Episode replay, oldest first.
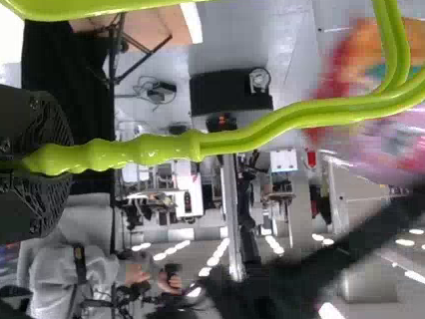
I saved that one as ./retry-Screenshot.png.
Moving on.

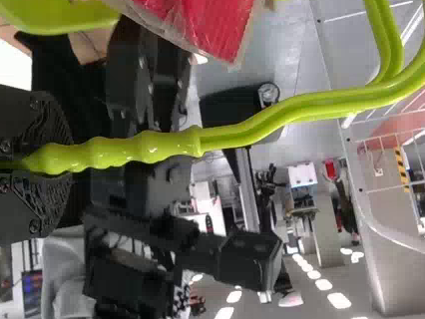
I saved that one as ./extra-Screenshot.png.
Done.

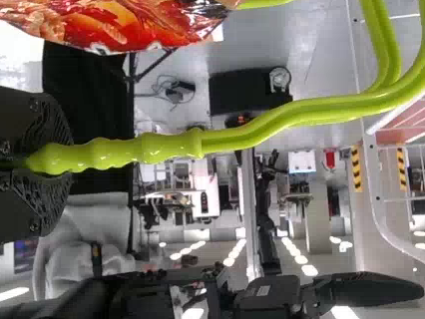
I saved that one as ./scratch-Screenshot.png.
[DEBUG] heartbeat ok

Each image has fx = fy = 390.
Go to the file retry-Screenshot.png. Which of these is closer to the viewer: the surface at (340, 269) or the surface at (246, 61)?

surface at (340, 269)

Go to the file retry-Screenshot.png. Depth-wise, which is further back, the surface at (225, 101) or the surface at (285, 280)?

surface at (225, 101)

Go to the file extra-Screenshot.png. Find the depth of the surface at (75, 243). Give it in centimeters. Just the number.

177.5

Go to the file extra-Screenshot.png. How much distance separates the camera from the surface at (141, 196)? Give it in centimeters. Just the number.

29.1

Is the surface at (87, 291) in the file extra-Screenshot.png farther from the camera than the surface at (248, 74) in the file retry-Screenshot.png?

no

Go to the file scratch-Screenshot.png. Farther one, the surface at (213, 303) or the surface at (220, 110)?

surface at (220, 110)

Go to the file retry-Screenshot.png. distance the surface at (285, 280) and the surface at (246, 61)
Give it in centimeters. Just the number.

250.4

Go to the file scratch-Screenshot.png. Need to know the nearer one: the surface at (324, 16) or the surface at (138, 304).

surface at (138, 304)

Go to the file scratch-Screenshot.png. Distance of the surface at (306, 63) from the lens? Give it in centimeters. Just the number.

269.1

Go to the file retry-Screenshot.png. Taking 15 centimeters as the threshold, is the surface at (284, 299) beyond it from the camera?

yes

